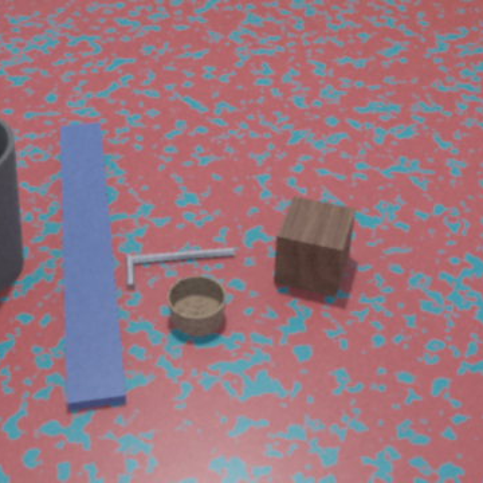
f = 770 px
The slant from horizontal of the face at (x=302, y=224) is 0°.
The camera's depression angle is 42°.
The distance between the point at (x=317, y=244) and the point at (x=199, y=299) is 3.0 inches.
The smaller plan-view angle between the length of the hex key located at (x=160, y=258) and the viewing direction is 82°.
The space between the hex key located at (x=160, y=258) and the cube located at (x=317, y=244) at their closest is 1.1 inches.
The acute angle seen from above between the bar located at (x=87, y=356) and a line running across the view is 79°.
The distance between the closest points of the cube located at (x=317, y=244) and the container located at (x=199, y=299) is 1.4 inches.
